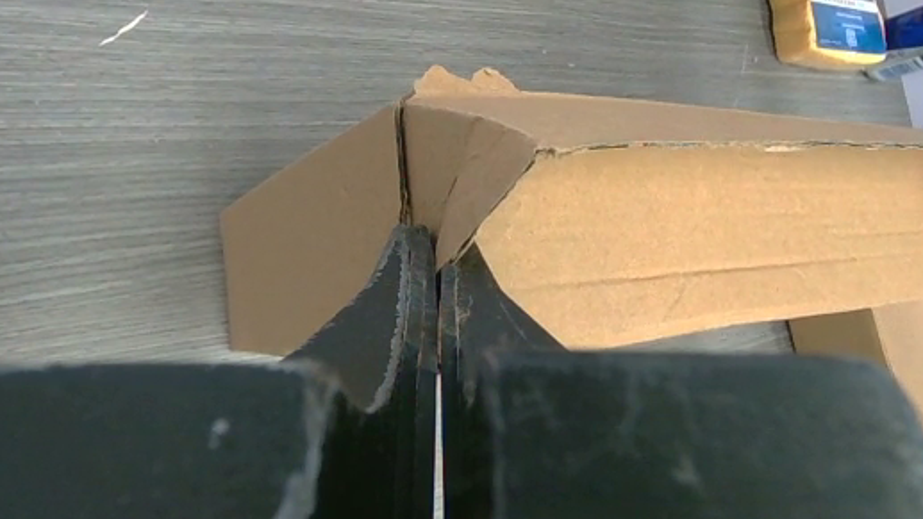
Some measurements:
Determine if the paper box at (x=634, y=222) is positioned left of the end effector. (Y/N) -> N.
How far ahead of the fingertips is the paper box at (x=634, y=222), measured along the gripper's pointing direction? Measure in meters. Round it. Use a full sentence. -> Looking down the gripper's axis, the fingertips are behind the paper box at (x=634, y=222) by 0.03 meters.
